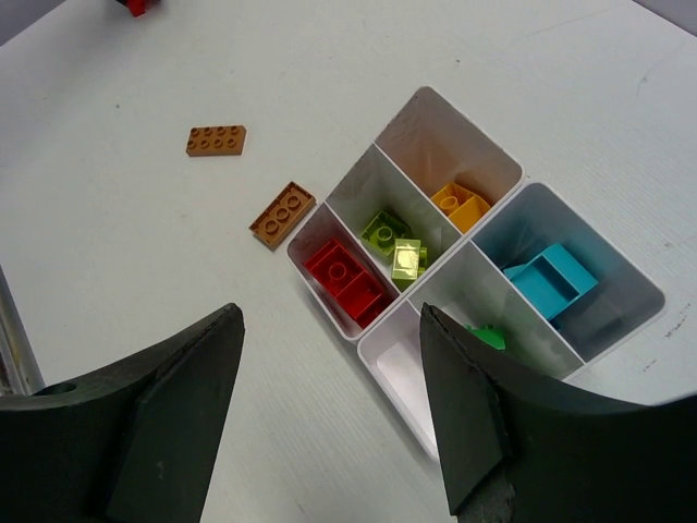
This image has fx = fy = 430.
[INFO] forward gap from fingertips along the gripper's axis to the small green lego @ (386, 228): 17.8cm
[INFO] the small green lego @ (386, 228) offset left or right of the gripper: right 3.7cm
